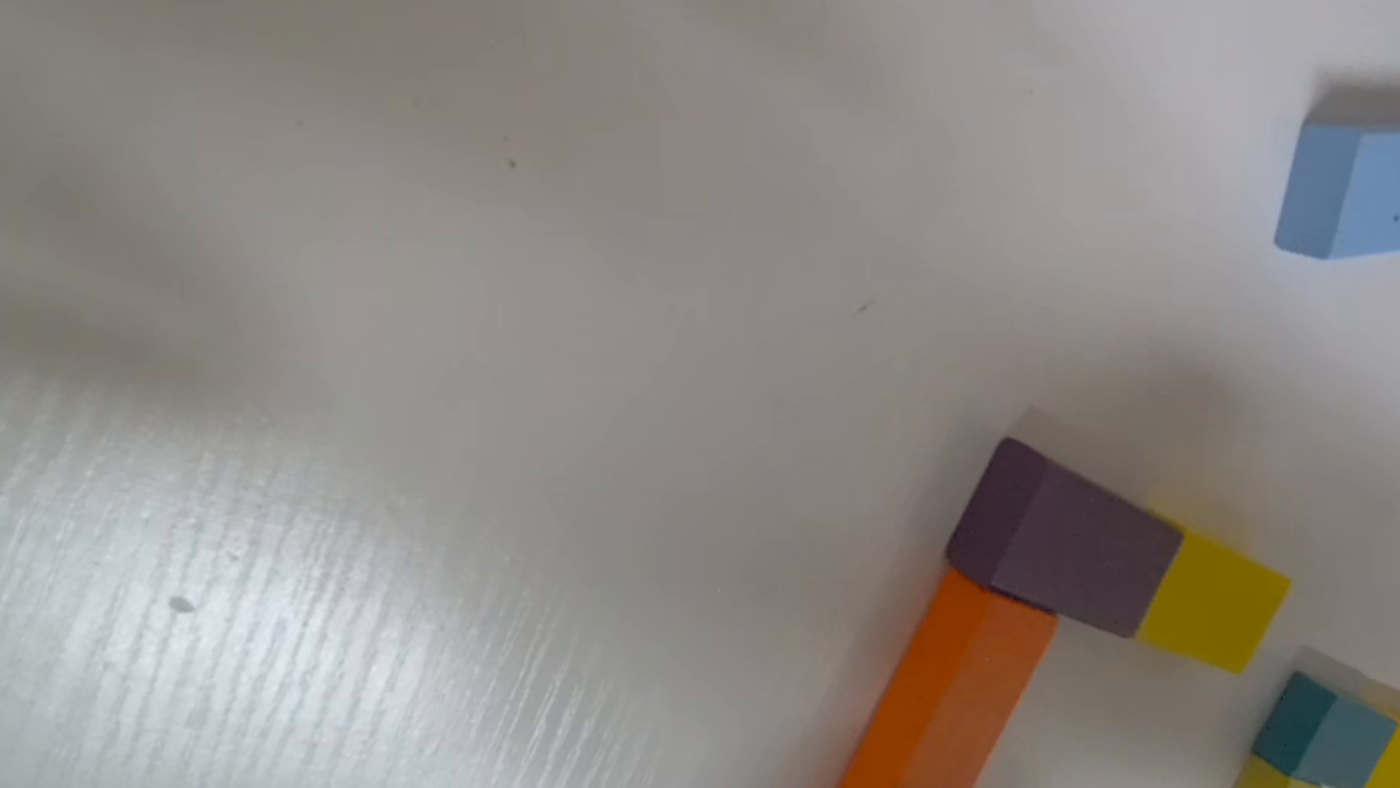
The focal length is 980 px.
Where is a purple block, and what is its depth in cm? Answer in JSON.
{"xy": [1060, 545], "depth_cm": 21.8}
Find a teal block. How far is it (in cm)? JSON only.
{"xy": [1322, 739], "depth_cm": 32.2}
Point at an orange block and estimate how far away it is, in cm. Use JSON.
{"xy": [982, 636], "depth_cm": 21.6}
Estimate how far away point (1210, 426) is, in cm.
25.6
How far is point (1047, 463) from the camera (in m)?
0.209
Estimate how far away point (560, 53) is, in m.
0.142
